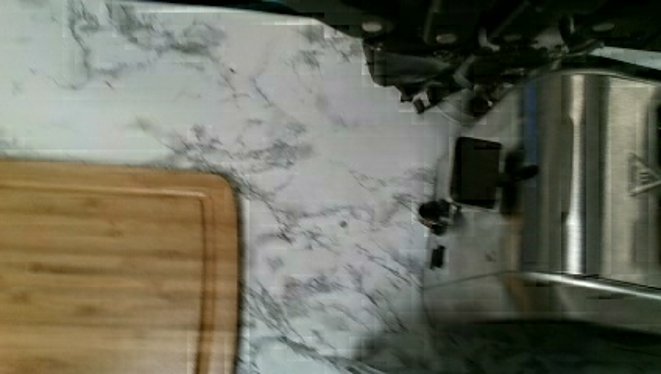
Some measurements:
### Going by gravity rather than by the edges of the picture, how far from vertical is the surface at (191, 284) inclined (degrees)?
About 89°.

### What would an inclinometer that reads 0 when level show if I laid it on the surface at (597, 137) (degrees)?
About 21°.

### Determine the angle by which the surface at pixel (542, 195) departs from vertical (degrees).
About 45°.

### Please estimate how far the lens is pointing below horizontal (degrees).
About 74°.

